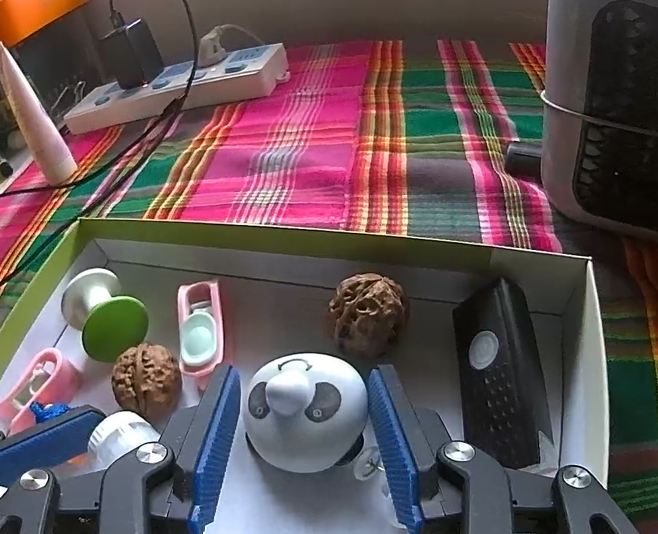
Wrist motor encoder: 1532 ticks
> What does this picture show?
A gripper with blue pads reaches toward a panda-faced object in an open box of small items, which sits on a colorful plaid cloth near a power strip.
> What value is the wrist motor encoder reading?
1532 ticks
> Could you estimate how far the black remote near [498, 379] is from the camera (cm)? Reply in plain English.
The camera sees the black remote near [498, 379] at a depth of 11.2 cm.
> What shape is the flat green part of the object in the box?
Round, like a disc
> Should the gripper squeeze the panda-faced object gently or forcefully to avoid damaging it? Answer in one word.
Gently
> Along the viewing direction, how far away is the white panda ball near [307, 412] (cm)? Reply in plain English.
The depth of the white panda ball near [307, 412] is 11.8 cm.
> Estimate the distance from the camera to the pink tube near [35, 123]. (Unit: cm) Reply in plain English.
The estimated depth of the pink tube near [35, 123] from the camera is 26.0 cm.
